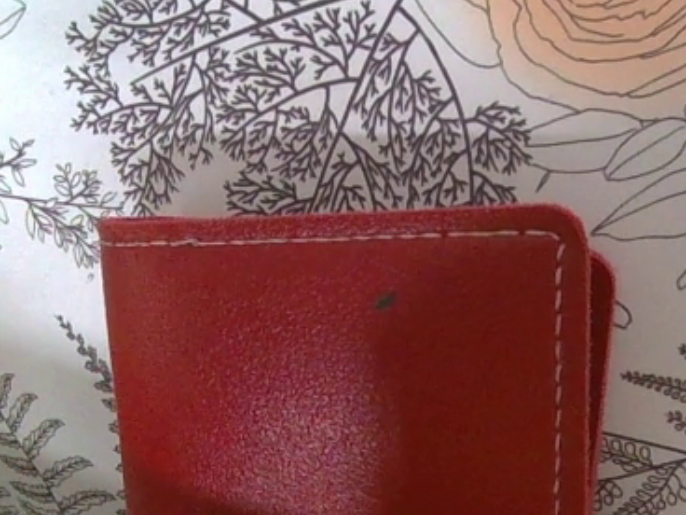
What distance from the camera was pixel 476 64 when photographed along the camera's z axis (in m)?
0.099

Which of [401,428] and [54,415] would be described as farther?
[54,415]

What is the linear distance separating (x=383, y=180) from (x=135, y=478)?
0.201 feet

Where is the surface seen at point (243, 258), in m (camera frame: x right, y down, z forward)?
(-0.013, 0.000, 0.098)

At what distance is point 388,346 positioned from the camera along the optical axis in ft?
0.298

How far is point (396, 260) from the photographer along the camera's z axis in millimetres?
89

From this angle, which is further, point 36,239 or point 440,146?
point 36,239

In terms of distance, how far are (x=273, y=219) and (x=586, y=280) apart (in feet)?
0.133

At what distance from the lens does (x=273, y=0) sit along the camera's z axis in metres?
0.112

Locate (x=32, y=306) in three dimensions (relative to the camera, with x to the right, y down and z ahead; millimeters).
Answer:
(-60, 10, 142)

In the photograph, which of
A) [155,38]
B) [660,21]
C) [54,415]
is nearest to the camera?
[660,21]

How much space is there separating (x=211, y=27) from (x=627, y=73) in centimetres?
6.2

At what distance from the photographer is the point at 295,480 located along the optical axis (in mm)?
100

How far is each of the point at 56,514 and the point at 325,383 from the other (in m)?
0.085

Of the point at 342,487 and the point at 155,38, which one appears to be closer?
the point at 342,487

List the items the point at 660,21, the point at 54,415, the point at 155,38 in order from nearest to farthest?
1. the point at 660,21
2. the point at 155,38
3. the point at 54,415

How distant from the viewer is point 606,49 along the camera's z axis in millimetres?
92

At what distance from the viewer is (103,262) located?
0.370 ft

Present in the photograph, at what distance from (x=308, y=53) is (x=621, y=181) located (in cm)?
4.8

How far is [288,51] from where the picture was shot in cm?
11.2

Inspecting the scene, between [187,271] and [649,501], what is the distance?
71 millimetres

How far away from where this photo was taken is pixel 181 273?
103 millimetres

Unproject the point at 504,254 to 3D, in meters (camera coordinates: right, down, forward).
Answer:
(0.019, 0.000, 0.085)
